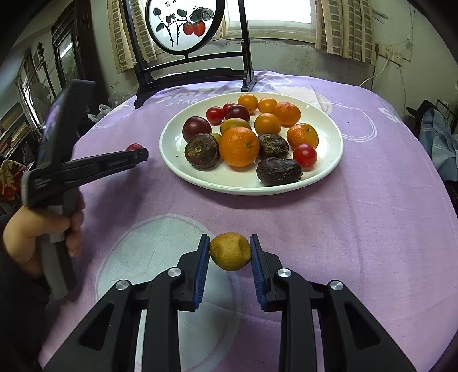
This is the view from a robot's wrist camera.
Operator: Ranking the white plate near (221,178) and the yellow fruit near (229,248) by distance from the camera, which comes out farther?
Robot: Probably the white plate.
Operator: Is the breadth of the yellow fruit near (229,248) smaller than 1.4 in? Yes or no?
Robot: yes
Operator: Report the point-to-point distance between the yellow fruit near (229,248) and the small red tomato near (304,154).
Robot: 5.4 in or so.
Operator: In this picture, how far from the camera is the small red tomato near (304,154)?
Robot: It's 7.1 in away.
